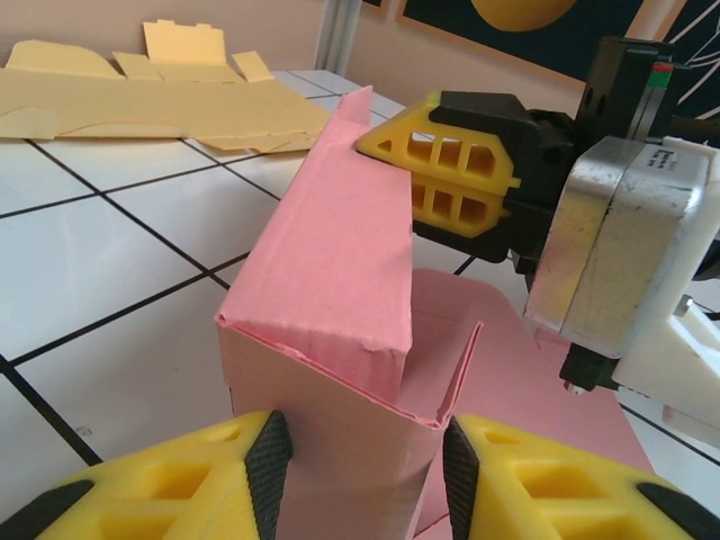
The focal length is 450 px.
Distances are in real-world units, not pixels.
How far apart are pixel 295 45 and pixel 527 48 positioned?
1.131 ft

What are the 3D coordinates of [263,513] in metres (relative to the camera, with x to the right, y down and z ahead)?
(-0.017, 0.044, 0.080)

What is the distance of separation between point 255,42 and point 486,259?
0.59 meters

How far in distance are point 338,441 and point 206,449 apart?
2.6cm

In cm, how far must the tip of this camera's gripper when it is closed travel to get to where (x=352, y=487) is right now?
1.1

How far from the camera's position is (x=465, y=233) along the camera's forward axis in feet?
0.55

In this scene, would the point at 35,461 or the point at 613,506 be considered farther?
the point at 35,461

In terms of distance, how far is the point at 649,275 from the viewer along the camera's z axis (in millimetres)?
88

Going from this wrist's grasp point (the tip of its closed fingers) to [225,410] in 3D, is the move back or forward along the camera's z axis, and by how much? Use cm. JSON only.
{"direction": "forward", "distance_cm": 8.8}

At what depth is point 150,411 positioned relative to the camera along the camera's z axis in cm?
17.2

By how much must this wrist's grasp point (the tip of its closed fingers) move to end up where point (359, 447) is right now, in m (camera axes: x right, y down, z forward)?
(-0.001, 0.000, -0.008)

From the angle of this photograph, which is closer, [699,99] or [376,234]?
[376,234]

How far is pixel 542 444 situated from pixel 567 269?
0.04 m

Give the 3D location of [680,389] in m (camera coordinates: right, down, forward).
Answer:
(0.073, 0.026, 0.100)

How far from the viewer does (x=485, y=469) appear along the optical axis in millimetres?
68

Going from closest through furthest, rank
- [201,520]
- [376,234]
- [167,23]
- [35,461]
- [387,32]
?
[201,520], [376,234], [35,461], [167,23], [387,32]

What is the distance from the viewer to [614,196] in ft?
0.28

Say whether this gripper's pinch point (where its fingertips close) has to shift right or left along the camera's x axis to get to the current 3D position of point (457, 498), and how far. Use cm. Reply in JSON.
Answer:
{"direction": "right", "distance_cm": 1.8}

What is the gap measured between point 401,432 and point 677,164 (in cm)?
8.0

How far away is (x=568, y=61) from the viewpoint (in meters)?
0.58

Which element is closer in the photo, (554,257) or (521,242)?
(554,257)

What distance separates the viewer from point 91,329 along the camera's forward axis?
195mm

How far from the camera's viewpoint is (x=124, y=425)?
0.540 ft

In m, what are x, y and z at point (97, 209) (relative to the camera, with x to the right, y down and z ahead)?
(-0.156, -0.038, 0.264)

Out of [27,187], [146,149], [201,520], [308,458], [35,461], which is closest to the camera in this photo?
[201,520]

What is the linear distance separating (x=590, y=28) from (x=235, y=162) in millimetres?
495

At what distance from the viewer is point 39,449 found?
0.15m
